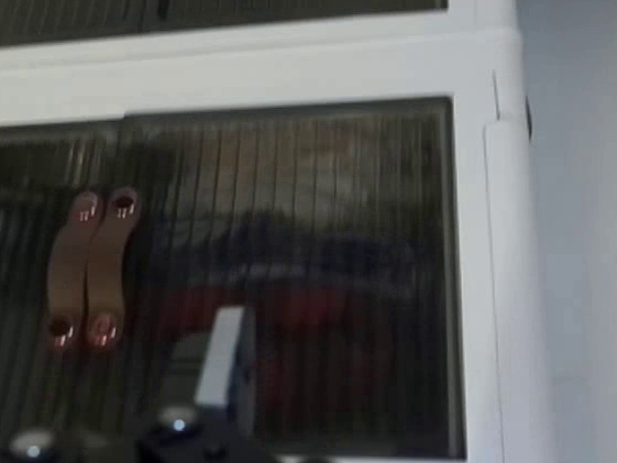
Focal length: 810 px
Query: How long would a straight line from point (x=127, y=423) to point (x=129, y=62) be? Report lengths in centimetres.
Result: About 23.3 cm
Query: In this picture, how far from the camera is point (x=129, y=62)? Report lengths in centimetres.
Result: About 51.2 cm
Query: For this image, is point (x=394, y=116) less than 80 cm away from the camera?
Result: Yes
